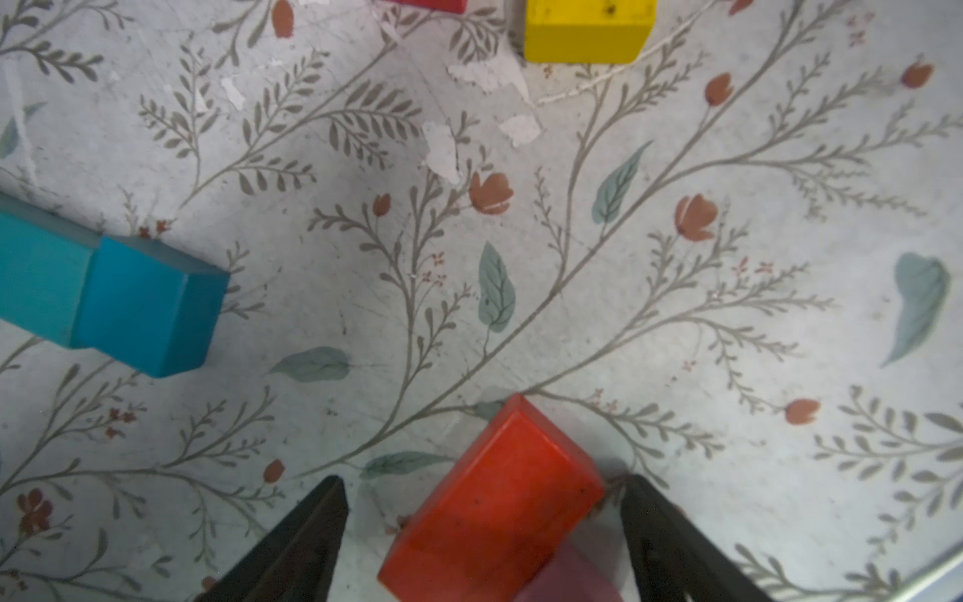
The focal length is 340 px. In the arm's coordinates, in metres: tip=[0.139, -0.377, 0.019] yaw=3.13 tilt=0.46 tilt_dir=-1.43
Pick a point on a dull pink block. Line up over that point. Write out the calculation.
Dull pink block: pixel (568, 579)
Where the gripper would land: (481, 491)
Offset right in the image ≈ 0.023 m
Offset up in the image ≈ -0.018 m
Image right, in the arm's axes = (cos(yaw), sin(yaw)) = (cos(3.13), sin(3.13)) = (-1.000, 0.012)
Image up, in the arm's axes = (-sin(yaw), cos(yaw)) = (-0.012, -1.000)
Move = offset right × image right + offset up × image up = 0.023 × (-1.000, 0.012) + (-0.018) × (-0.012, -1.000) = (-0.023, 0.018) m
Target = tip + move = (0.139, -0.377) + (-0.023, 0.018) = (0.116, -0.359) m
Length of the move = √((-0.023)² + 0.018²) = 0.029 m
Lined up already (within 0.02 m)? 0.029 ≥ 0.02, so no
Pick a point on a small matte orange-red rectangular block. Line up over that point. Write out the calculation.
Small matte orange-red rectangular block: pixel (494, 500)
Where the gripper would land: (481, 491)
Offset right in the image ≈ 0.004 m
Offset up in the image ≈ 0.002 m
Image right, in the arm's axes = (cos(yaw), sin(yaw)) = (cos(3.13), sin(3.13)) = (-1.000, 0.012)
Image up, in the arm's axes = (-sin(yaw), cos(yaw)) = (-0.012, -1.000)
Move = offset right × image right + offset up × image up = 0.004 × (-1.000, 0.012) + 0.002 × (-0.012, -1.000) = (-0.004, -0.002) m
Target = tip + move = (0.139, -0.377) + (-0.004, -0.002) = (0.135, -0.379) m
Length of the move = √((-0.004)² + (-0.002)²) = 0.004 m
Lined up already (within 0.02 m)? 0.004 < 0.02, so yes
